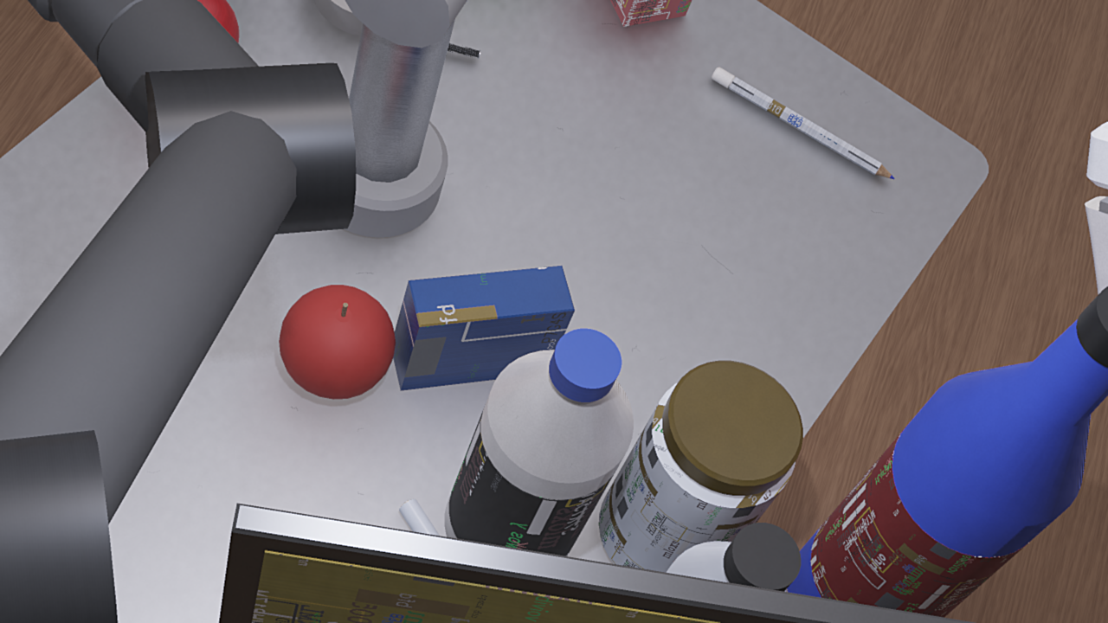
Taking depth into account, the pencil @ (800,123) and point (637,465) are 32.8 cm apart.
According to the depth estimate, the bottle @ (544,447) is 76.0 cm from the camera.
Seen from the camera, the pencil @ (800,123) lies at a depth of 106.6 cm.
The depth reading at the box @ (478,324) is 87.1 cm.
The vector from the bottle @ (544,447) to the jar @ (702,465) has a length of 7.5 cm.
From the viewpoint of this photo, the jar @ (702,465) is 77.8 cm away.
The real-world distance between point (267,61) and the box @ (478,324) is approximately 24.7 cm.
